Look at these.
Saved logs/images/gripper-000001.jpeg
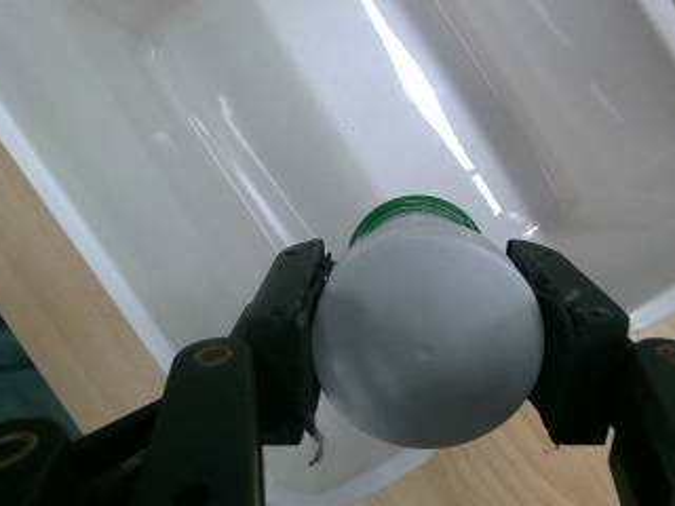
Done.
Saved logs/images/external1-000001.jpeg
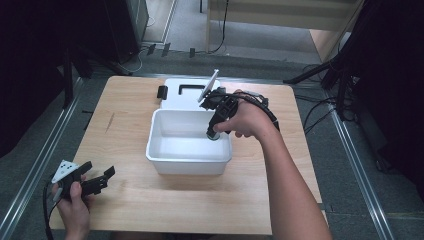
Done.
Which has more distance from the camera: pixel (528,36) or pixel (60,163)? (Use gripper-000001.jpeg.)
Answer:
Pixel (528,36) is farther.
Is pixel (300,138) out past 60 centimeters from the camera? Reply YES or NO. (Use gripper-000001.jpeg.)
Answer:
NO.
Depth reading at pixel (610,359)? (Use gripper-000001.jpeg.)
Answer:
It's 6.9 centimeters away.
